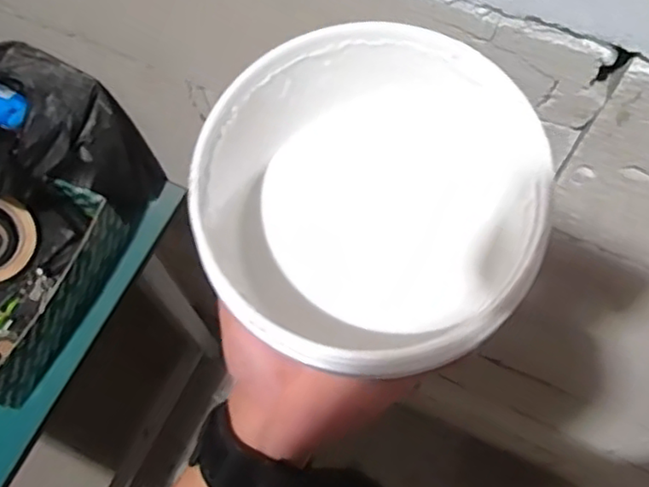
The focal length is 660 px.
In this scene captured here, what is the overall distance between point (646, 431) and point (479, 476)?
0.596 meters

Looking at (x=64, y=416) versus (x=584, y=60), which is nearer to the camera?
(x=584, y=60)

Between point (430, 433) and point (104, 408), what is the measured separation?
757mm

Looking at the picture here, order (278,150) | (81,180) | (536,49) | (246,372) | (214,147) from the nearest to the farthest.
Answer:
1. (214,147)
2. (278,150)
3. (246,372)
4. (536,49)
5. (81,180)

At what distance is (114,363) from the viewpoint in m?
1.534

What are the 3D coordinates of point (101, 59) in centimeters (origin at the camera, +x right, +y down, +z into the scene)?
(-21.8, -18.1, 64.6)

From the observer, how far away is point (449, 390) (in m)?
1.206

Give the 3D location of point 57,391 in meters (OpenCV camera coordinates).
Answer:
(-0.310, 0.171, 0.767)

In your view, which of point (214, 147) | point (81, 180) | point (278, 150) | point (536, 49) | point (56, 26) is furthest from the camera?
point (81, 180)

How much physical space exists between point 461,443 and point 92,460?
85.8cm

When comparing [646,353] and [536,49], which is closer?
[536,49]

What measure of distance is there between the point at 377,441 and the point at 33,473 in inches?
30.71

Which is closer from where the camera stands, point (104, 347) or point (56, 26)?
point (56, 26)

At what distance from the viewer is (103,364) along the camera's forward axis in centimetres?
152.3

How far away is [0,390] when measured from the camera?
68.8 cm

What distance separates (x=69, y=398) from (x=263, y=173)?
1.371m

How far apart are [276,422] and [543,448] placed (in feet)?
3.418

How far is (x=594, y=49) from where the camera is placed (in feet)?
1.143

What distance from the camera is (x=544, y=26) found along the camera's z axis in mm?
352

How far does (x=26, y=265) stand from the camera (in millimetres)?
759

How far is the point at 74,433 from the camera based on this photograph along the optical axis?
4.989ft

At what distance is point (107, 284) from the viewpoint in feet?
2.618

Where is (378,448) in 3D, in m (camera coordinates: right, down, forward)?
(0.122, 0.463, 1.481)
